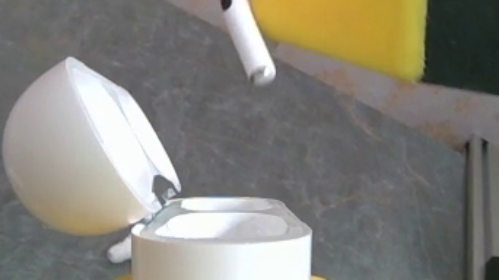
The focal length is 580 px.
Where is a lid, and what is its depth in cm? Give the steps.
Pixel: (86, 161)
Opposite edges: (39, 79), (122, 227)
Span in the image = sqrt((122 - 39)^2 + (227 - 79)^2) = 170 px
Physical span ≈ 1.9 cm
Depth = focal length * physical span / span in the image = 580 * 1.9 / 170 = 6.5 cm
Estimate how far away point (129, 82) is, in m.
0.549
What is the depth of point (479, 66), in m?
0.126
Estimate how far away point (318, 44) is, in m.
0.127
